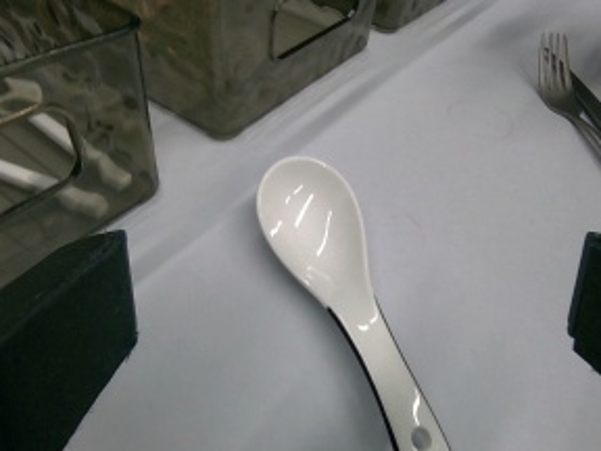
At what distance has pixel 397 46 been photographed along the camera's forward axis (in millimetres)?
318

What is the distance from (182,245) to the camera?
0.618 ft

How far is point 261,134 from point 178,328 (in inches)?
4.60

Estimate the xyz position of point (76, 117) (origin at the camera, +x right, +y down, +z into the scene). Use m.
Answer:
(-0.075, -0.036, 0.152)

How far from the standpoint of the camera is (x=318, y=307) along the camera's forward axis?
175mm

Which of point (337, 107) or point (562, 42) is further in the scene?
point (562, 42)

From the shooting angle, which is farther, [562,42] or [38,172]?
[562,42]

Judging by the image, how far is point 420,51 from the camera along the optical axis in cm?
31.8

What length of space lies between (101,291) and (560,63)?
1.142 ft

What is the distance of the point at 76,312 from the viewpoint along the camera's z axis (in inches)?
2.64

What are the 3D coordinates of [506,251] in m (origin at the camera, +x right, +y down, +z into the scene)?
(0.093, 0.012, 0.202)

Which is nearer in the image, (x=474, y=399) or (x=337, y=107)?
(x=474, y=399)

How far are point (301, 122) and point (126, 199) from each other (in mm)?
104

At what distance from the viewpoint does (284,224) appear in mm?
192

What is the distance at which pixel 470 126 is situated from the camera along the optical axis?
0.863 feet

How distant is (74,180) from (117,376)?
71 mm

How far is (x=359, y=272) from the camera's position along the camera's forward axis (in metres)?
0.181

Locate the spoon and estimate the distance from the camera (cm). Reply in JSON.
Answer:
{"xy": [339, 249], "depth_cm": 18.9}
